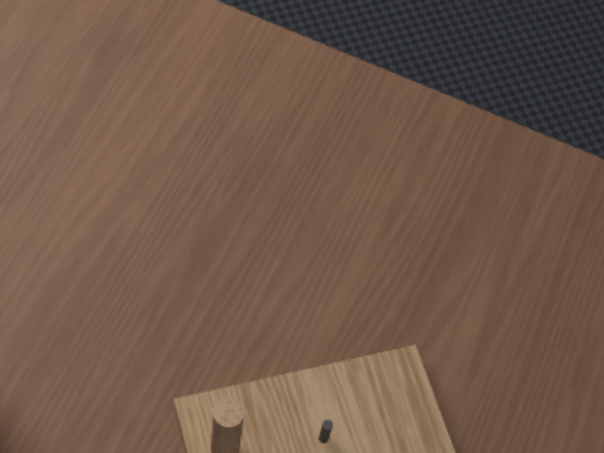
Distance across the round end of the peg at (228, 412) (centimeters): 1.3
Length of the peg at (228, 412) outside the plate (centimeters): 4.2
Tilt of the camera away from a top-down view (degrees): 32
